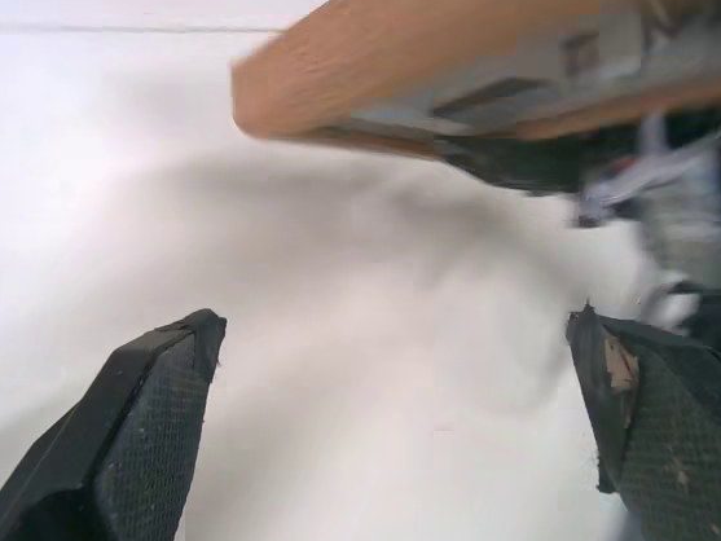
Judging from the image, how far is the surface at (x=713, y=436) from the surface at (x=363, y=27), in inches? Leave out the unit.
3.9
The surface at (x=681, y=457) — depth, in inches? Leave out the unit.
2.7
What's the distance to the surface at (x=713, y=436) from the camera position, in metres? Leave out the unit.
0.063
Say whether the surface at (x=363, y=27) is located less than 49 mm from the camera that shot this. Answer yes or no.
no
